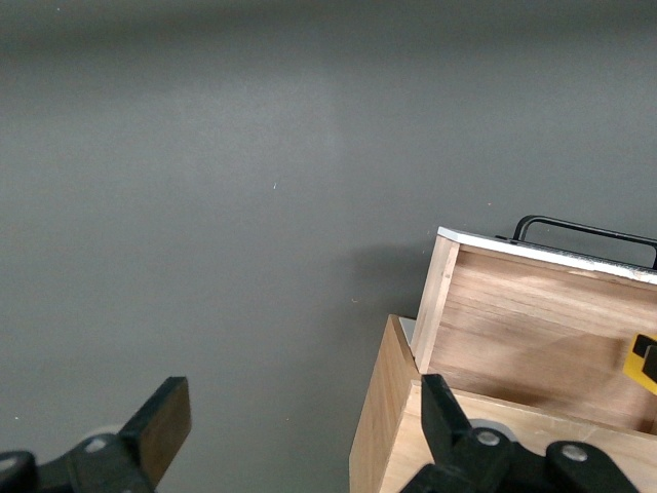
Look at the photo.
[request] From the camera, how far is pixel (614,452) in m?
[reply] 0.404 metres
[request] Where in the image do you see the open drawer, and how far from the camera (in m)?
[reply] (534,319), 0.459 metres
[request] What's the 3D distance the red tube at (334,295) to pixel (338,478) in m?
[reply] Red tube not visible
